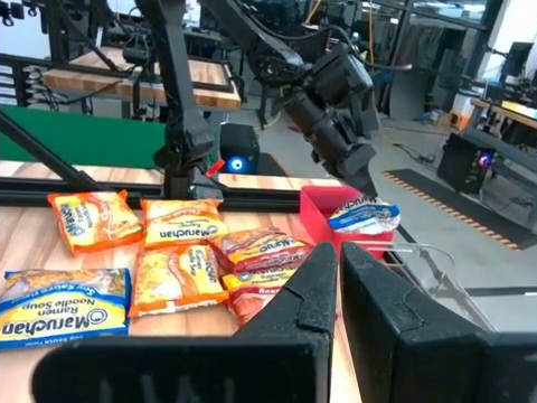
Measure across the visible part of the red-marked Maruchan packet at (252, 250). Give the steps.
Real size ≈ 13.8 cm
Endpoints: (218, 254), (306, 244)
Apparent size = √((306 - 218)² + (254 - 244)²) = 89 px
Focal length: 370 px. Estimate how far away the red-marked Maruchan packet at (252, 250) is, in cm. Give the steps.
Distance = focal length · real size / apparent size = 370 · 13.8 / 89 = 57.4 cm
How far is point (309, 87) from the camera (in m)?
0.53
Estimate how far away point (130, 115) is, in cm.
164.9
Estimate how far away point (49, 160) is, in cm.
58.9
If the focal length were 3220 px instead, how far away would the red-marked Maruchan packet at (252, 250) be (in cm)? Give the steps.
Distance = focal length · real size / apparent size = 3220 · 13.8 / 89 = 499.3 cm
